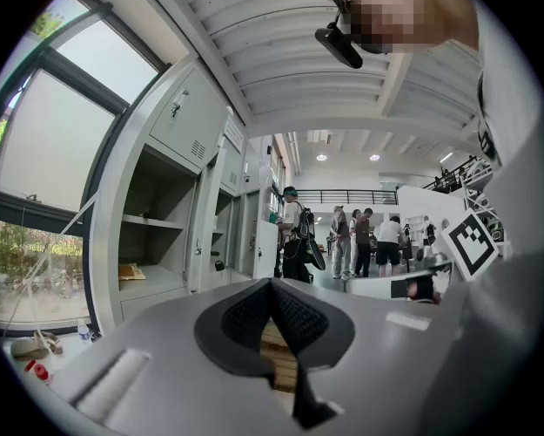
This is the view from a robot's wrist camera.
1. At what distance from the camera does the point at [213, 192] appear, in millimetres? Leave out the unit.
294
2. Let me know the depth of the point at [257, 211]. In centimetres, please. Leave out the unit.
59.5
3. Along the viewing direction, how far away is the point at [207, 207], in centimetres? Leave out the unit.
28.3
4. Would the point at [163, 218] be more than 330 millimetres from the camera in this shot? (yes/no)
Yes
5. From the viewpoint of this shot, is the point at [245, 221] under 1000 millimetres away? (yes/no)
Yes
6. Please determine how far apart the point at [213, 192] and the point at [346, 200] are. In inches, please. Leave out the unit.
261.4
